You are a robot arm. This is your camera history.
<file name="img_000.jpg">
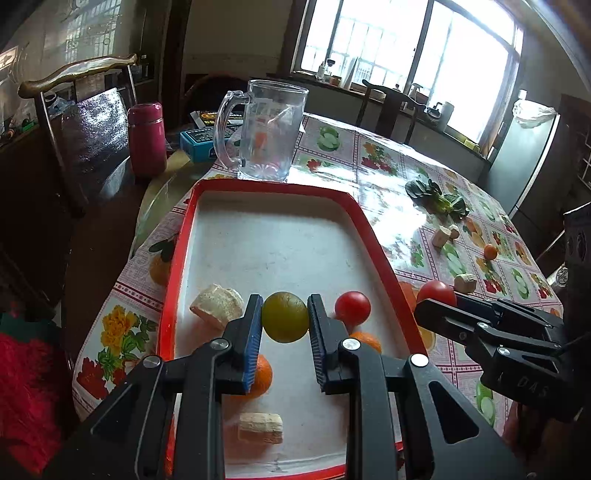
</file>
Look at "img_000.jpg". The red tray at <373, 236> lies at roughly 25.1 cm from the camera.
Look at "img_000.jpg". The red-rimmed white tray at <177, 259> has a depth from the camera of 18.1 cm.
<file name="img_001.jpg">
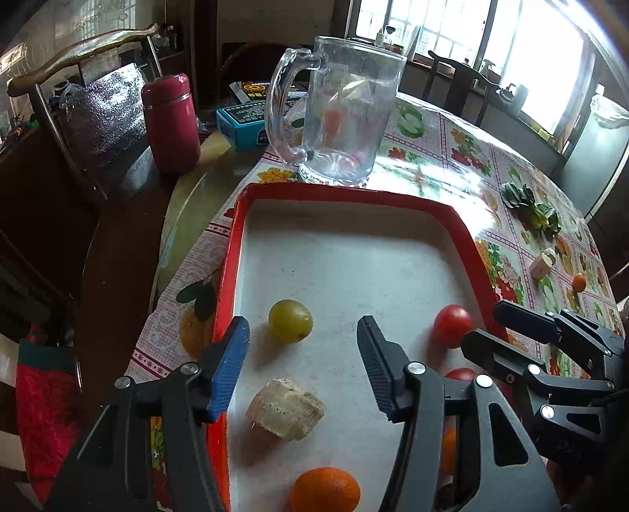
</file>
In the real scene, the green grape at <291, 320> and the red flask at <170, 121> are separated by 27.7 cm, point to point.
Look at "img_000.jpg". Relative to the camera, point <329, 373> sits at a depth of 6.7 cm.
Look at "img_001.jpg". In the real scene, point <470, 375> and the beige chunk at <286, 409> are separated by 12.0 cm, point to point.
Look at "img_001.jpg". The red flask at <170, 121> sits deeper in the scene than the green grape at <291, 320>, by 9.8 cm.
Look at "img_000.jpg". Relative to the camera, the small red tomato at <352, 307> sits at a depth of 18.1 cm.
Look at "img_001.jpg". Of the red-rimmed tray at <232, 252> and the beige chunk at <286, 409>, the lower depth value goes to the beige chunk.
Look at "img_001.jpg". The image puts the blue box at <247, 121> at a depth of 25.9 cm.
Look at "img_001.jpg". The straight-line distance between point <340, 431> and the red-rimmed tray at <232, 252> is 13.5 cm.
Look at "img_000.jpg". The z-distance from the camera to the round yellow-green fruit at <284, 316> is 10.8 cm.
